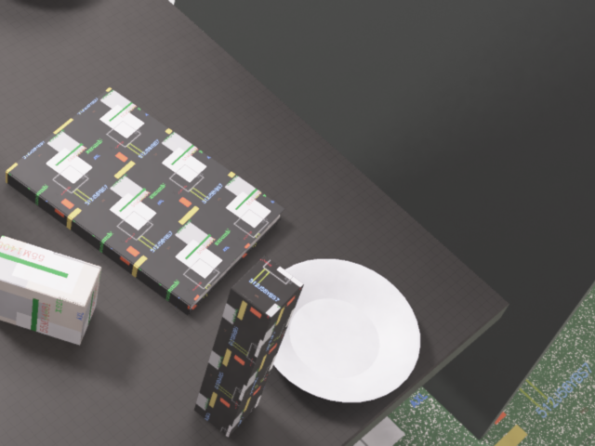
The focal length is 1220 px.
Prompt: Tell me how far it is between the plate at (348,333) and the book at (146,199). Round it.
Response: Around 22 cm, point to point.

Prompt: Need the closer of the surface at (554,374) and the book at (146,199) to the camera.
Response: The book at (146,199), by the look of it.

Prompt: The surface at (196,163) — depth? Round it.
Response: Around 118 cm.

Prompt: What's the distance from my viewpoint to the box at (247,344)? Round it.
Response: It's roughly 92 cm from the lens.

